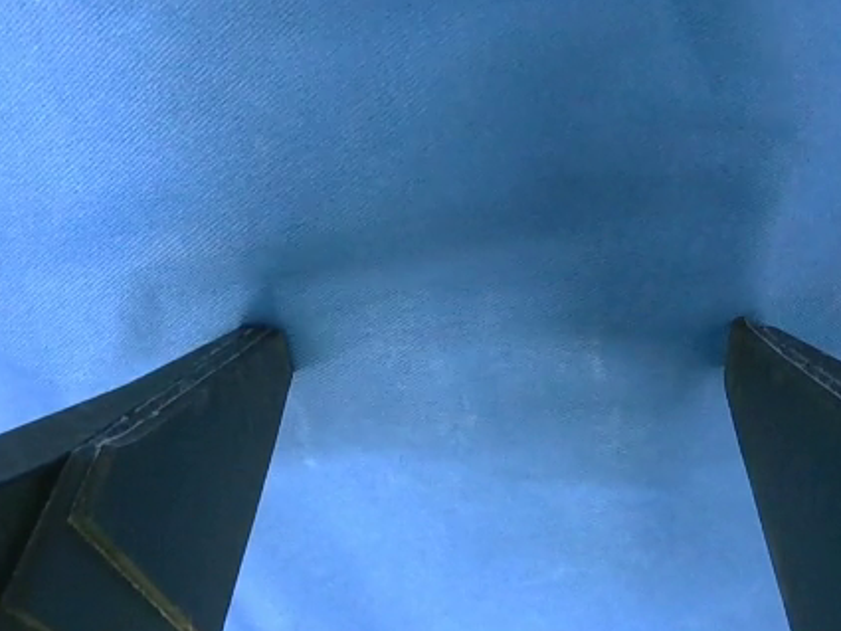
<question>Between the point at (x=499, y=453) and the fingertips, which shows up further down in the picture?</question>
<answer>In the picture, the point at (x=499, y=453) appears further down.</answer>
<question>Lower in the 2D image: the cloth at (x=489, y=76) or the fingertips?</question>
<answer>The fingertips are lower in the 2D image.</answer>
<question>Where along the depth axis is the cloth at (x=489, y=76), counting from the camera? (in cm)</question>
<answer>I'd say 12.1 cm.</answer>
